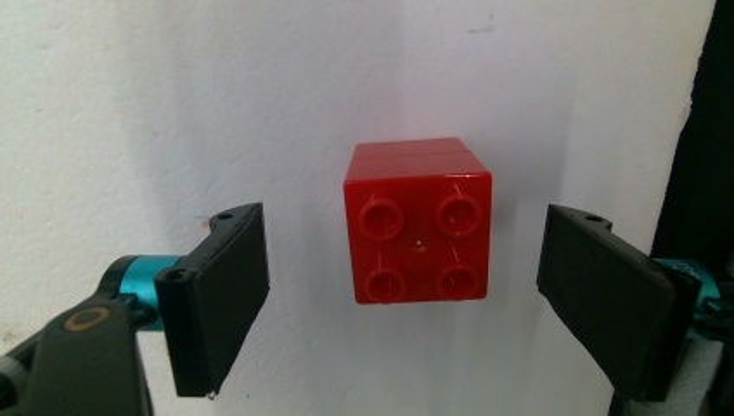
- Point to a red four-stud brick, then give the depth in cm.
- (418, 222), 7.9cm
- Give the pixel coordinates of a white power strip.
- No white power strip visible.
